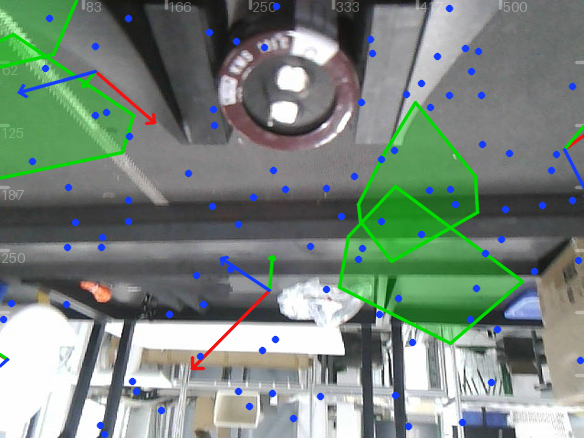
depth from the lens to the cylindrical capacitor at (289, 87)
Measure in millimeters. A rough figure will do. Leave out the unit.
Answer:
96
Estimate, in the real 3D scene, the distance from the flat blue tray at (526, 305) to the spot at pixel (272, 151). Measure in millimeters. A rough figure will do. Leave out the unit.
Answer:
1116
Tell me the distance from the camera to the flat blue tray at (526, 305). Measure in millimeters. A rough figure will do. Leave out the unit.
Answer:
1406
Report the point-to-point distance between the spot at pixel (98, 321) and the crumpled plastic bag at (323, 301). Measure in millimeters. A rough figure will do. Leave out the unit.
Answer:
1069
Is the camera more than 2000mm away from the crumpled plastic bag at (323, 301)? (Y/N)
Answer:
N
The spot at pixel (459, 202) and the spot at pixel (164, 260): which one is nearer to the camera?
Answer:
spot at pixel (459, 202)
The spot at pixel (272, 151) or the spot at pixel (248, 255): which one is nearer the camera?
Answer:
spot at pixel (272, 151)
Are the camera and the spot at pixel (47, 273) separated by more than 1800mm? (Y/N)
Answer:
N
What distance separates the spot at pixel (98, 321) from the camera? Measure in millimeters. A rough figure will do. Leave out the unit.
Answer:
1947
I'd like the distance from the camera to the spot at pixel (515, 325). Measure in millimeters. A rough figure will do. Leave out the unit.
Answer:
1530
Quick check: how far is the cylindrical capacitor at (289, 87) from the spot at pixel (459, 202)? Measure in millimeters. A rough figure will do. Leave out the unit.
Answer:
716
